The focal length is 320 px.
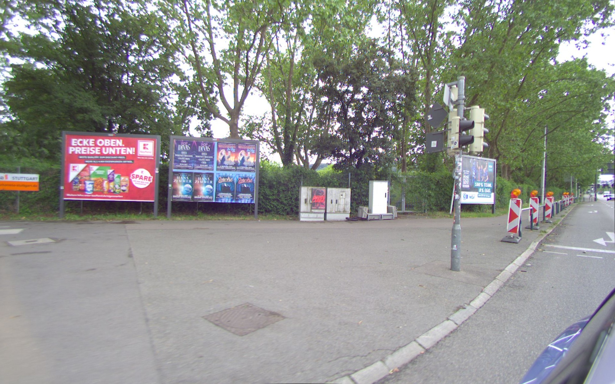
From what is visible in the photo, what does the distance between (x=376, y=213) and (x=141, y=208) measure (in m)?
10.8

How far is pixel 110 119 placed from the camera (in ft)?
71.5

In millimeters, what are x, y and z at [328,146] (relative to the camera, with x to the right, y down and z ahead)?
(1346, -2214, 17331)

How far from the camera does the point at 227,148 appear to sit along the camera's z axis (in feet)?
45.9

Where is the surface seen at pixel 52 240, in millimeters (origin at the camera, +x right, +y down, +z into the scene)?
(-6397, 1281, 8099)

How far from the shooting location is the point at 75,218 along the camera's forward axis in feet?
42.7

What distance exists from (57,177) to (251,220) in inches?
356

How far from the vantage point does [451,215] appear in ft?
56.3

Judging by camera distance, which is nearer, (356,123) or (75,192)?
(75,192)

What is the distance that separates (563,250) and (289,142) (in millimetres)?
18486

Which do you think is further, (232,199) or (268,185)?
(268,185)

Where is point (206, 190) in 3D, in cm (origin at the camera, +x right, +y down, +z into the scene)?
(-425, 11, 1386)

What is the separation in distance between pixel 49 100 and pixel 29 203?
1333 centimetres

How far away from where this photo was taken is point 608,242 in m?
10.0

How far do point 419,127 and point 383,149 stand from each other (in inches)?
1515

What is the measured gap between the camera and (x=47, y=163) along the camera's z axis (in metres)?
15.6

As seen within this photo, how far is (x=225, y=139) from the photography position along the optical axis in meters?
14.0

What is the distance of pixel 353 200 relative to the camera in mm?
16471

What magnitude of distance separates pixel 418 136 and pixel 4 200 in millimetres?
42150

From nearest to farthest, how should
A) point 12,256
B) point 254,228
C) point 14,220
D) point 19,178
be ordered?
point 12,256
point 254,228
point 14,220
point 19,178

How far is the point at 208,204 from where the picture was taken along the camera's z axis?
15.2 metres

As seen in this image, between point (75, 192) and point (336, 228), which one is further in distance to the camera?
point (75, 192)

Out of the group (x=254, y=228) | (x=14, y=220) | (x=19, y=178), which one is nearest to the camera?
(x=254, y=228)
